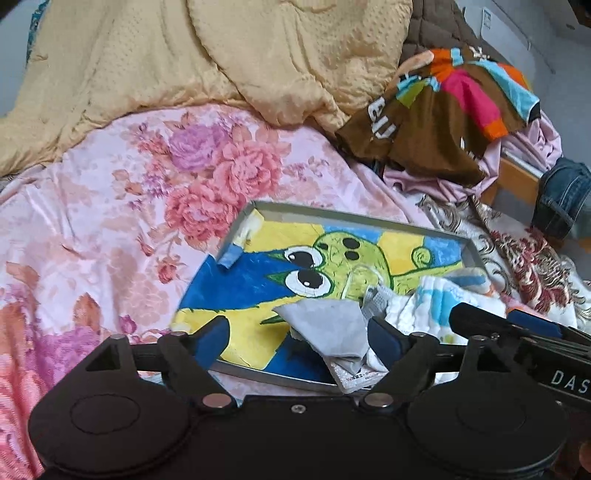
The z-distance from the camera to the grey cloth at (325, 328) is twenty-two centimetres.
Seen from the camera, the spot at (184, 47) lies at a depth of fifty-two centimetres.
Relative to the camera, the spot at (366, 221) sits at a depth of forty-one centimetres.
